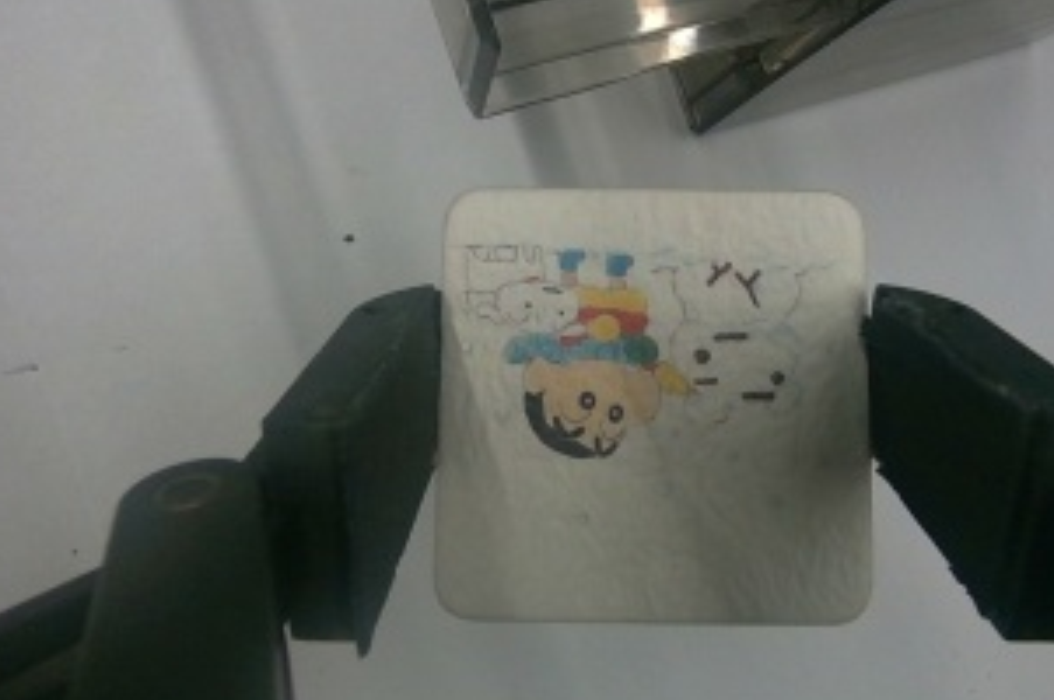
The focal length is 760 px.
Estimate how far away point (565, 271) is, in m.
0.089
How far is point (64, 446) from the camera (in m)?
0.163
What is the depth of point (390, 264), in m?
0.186
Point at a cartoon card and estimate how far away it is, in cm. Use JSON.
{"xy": [653, 467], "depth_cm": 8.7}
